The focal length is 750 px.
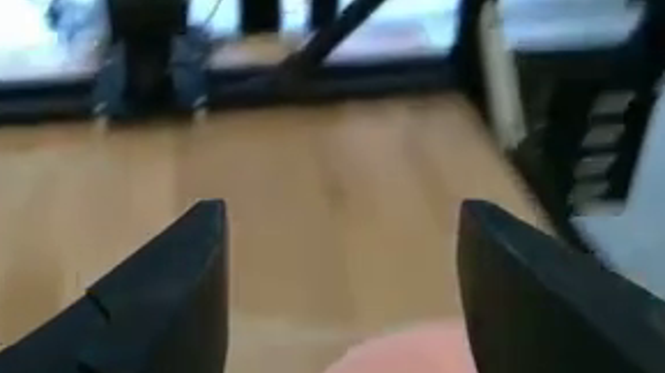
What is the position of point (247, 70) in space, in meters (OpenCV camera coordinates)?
(-0.102, -0.137, 0.865)

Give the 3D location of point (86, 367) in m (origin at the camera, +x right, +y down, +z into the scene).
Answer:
(-0.020, 0.015, 0.061)

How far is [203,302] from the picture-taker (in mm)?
83

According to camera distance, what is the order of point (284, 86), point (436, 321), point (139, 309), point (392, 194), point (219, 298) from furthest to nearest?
point (284, 86)
point (392, 194)
point (436, 321)
point (219, 298)
point (139, 309)

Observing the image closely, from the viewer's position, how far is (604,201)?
1007mm

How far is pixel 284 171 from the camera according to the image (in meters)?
0.732

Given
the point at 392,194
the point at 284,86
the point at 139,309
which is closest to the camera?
the point at 139,309

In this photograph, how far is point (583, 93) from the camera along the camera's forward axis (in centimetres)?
91.8

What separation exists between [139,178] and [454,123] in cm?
34.0

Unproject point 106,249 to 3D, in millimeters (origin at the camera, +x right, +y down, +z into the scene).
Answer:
(-194, 54, 633)

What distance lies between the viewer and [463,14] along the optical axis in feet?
2.771

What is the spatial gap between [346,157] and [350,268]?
0.158 meters

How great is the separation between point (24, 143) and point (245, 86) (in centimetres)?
24.7

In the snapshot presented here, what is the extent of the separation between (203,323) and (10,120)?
0.779 meters

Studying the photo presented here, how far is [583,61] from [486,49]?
139mm

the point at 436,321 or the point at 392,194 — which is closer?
the point at 436,321

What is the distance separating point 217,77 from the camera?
2.787 feet

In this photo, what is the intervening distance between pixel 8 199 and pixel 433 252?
393 mm

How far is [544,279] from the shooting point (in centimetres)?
8.2

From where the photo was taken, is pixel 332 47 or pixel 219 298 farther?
pixel 332 47

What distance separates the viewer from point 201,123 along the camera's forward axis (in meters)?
0.795

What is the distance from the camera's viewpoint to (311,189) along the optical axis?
710 mm
